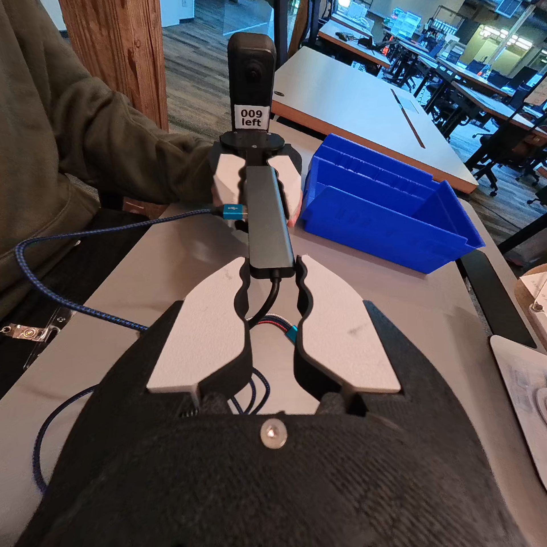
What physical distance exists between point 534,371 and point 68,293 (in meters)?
0.70

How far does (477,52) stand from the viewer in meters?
4.48

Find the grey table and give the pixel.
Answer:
(369,295)

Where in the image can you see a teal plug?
(291,332)

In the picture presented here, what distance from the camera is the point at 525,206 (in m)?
3.24

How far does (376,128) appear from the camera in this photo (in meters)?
0.79

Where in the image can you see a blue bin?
(385,213)

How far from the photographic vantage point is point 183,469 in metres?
0.04

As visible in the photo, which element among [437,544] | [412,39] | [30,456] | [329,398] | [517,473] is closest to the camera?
[437,544]

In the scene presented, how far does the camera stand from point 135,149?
336mm

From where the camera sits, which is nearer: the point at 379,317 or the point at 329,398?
the point at 329,398

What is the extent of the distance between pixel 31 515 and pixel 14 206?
0.856 feet

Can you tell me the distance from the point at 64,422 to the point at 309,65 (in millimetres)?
1489

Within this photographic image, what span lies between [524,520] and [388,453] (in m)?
0.39

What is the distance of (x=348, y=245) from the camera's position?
1.418 ft

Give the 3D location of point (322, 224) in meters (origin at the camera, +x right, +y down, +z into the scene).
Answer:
(0.086, -0.087, 0.402)

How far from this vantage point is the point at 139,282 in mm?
278

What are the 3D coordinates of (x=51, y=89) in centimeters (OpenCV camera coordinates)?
(-28.4, -23.5, 29.3)

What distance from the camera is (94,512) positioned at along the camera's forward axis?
1.56 inches

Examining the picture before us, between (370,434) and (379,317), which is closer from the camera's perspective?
(370,434)
